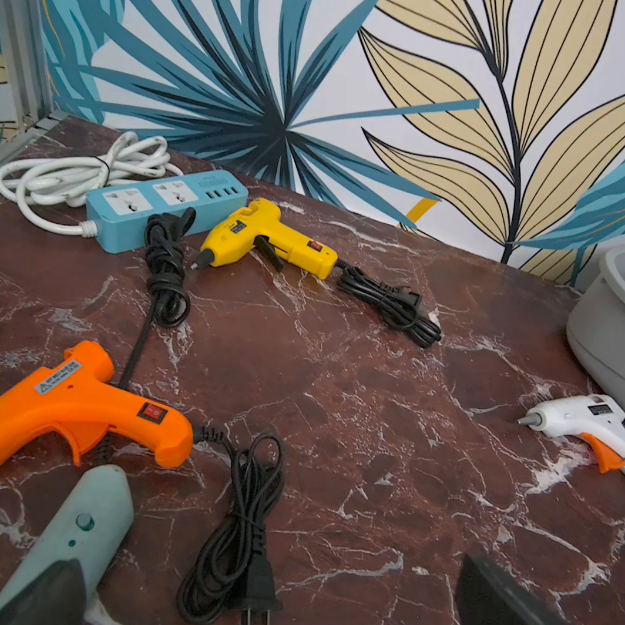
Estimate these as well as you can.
Question: If someone dragged the yellow glue gun @ <269, 239> to the mint glue gun @ <86, 526>, would that drag bring the object closer to the camera or farther from it?
Answer: closer

Question: Is the straight-line separation between the orange glue gun @ <74, 410> and the gripper's fingertips more than 10 centimetres?
Answer: Yes.

Question: What camera-frame translation would place the white glue gun @ <605, 440> exactly where the yellow glue gun @ <269, 239> is (left/right, up/down, forward/back)? (in cm) Count right and up and forward as positive.
Answer: [-30.0, 18.1, 4.9]

Question: Against the mint glue gun @ <86, 526>, is the yellow glue gun @ <269, 239> positioned right or left in this shot?
Answer: right

Question: In this photo, which way must the blue power strip @ <165, 208> travel vertically to reach the orange glue gun @ <74, 410>: up or down?
Answer: down

Question: Is advancing the gripper 50 centimetres enough to take its fingertips past the blue power strip @ <165, 208>?
Answer: Yes.

